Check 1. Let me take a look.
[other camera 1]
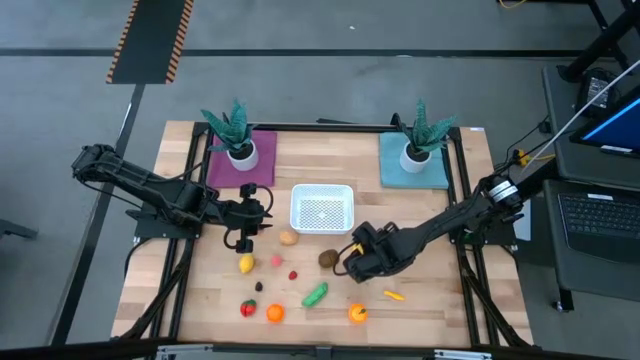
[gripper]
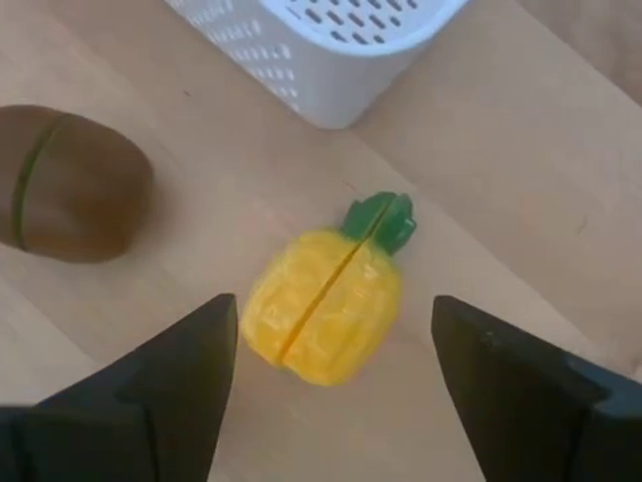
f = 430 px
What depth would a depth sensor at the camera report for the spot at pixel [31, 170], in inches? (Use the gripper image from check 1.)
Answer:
5.4
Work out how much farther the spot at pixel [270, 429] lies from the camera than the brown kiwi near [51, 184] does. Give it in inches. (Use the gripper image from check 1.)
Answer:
1.6
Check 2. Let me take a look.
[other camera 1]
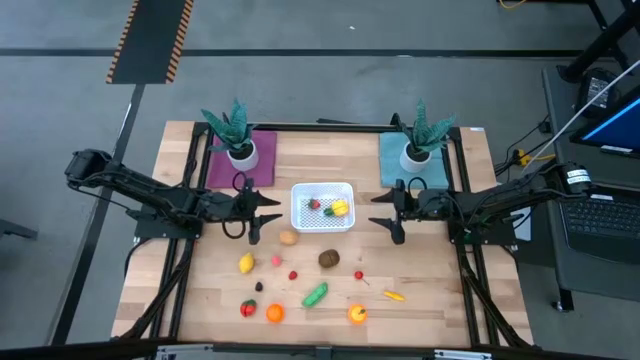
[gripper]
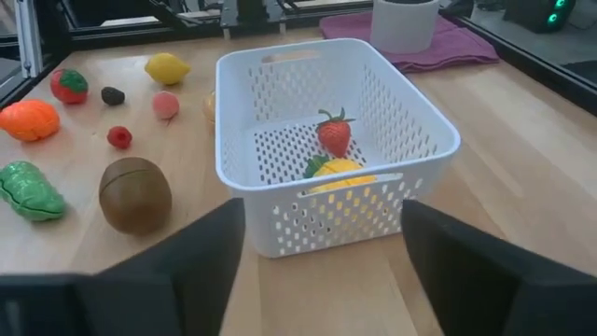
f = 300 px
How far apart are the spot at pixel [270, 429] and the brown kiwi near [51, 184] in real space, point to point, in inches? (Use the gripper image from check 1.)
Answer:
4.9
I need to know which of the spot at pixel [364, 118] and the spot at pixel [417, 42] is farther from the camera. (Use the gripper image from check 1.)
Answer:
spot at pixel [364, 118]
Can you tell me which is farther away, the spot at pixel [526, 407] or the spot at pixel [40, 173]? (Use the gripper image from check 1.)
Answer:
spot at pixel [40, 173]
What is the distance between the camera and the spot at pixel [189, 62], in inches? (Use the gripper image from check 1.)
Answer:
7.5
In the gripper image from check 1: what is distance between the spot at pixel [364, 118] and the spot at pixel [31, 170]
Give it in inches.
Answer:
5.1
